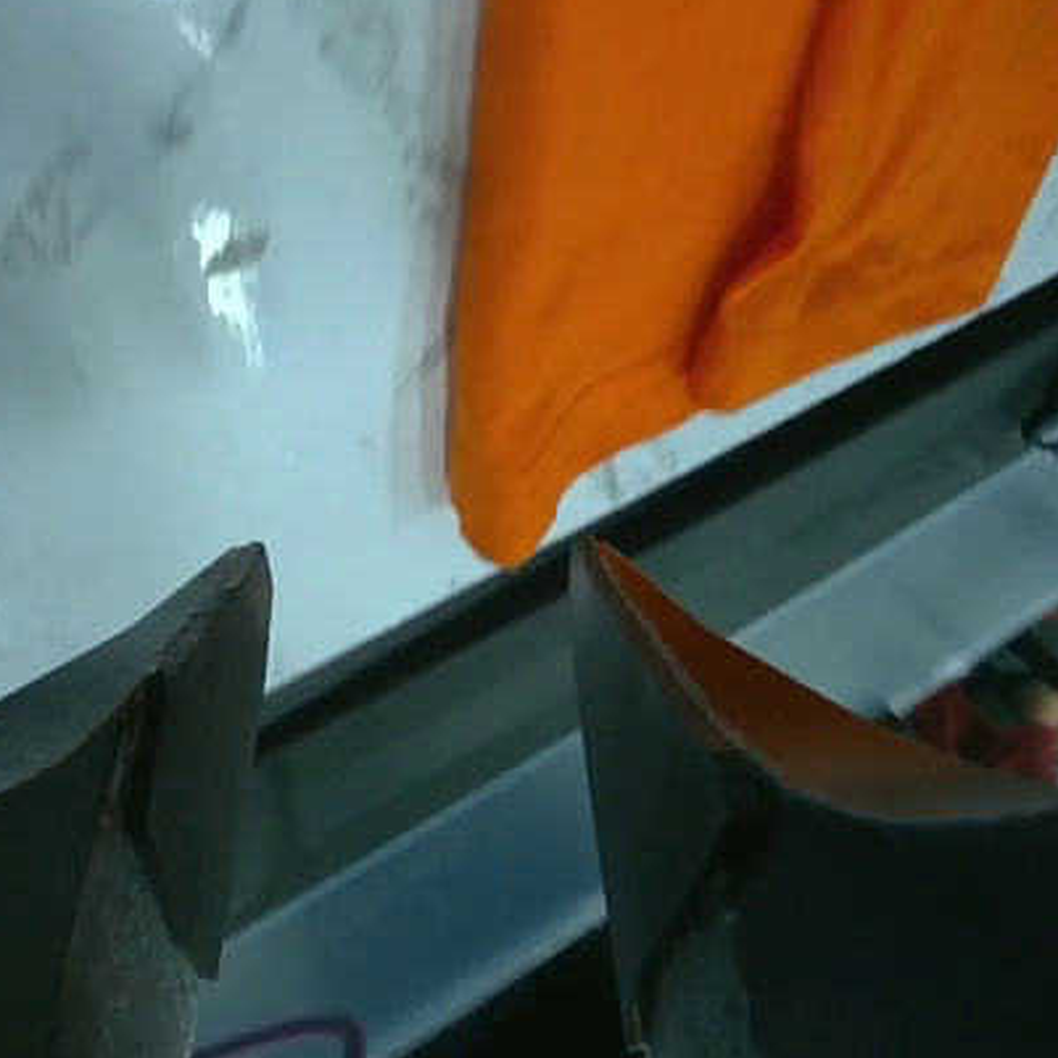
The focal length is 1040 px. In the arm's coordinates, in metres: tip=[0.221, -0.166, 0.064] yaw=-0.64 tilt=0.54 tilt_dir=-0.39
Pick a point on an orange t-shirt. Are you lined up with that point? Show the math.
Orange t-shirt: at (798, 35)
Going straight down, the gripper lands at: (272, 374)
Error right in the picture ≈ 0.104 m
Error up in the picture ≈ 0.041 m
Picture right, in the arm's axes = (cos(yaw), sin(yaw)) = (cos(-0.64), sin(-0.64)) = (0.802, -0.597)
Picture up, in the arm's axes = (-sin(yaw), cos(yaw)) = (0.597, 0.802)
Move = error right × picture right + error up × picture up = 0.104 × (0.802, -0.597) + 0.041 × (0.597, 0.802) = (0.108, -0.029) m
New position = tip + move = (0.221, -0.166) + (0.108, -0.029) = (0.329, -0.195) m
Length of the move = √(0.108² + (-0.029)²) = 0.112 m
Lined up (within 0.02 m)? 0.112 ≥ 0.02, so no
